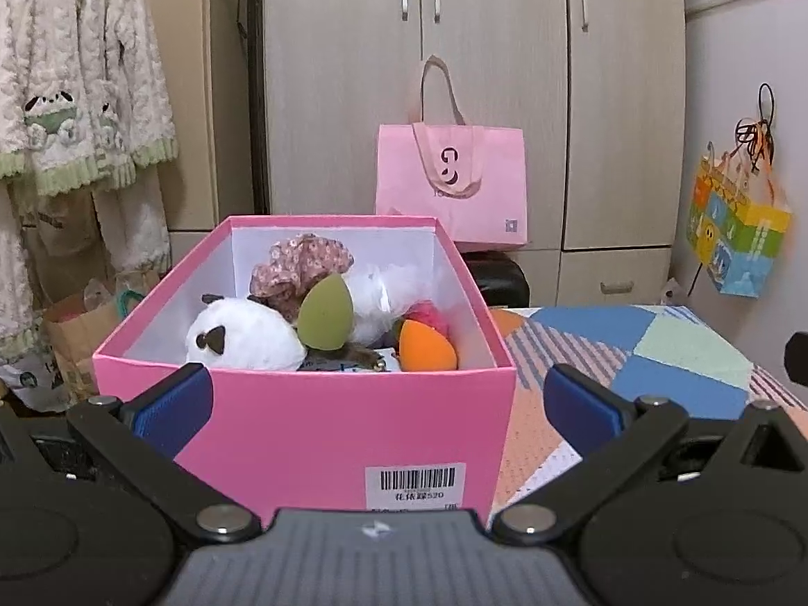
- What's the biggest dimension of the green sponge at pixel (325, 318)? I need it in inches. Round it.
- It measures roughly 2 in.
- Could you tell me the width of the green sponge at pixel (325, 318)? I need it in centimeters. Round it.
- Close to 4 cm.
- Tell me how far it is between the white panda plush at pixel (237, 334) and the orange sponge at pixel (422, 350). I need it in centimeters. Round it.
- Just about 13 cm.
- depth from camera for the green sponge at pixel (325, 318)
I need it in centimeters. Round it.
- Estimated at 37 cm.
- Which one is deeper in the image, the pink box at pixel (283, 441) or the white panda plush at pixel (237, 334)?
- The white panda plush is deeper.
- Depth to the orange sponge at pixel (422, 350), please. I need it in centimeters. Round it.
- Approximately 37 cm.
